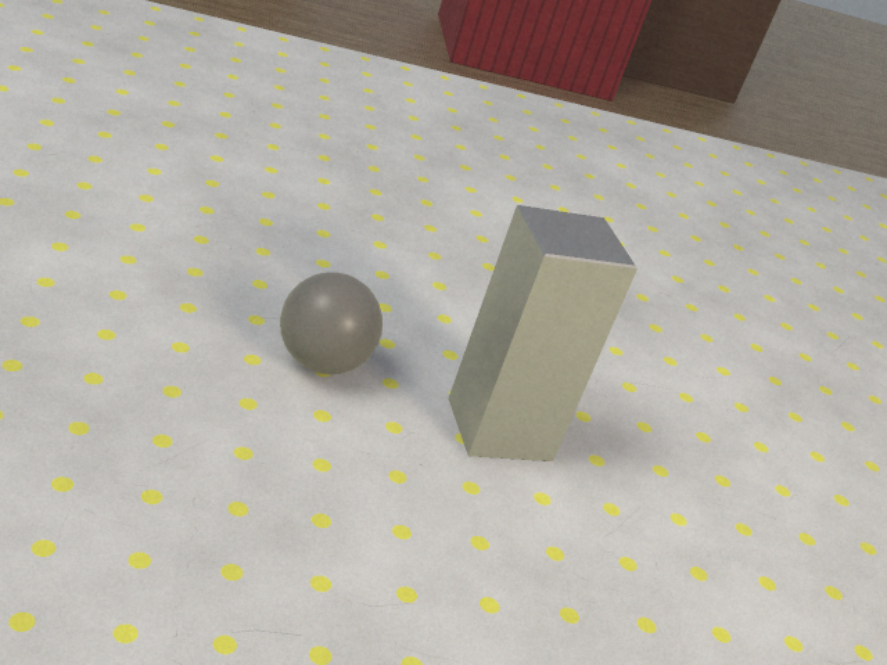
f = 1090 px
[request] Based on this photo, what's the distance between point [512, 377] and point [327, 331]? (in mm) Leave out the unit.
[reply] 76
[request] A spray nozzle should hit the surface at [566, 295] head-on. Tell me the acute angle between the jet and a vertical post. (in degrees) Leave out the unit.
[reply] 90
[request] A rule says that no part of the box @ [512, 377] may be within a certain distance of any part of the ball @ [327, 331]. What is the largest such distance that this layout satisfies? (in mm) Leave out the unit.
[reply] 36
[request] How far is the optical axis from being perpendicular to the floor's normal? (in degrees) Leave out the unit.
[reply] 32
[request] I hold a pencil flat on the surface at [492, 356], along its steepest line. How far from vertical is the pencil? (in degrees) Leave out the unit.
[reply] 0
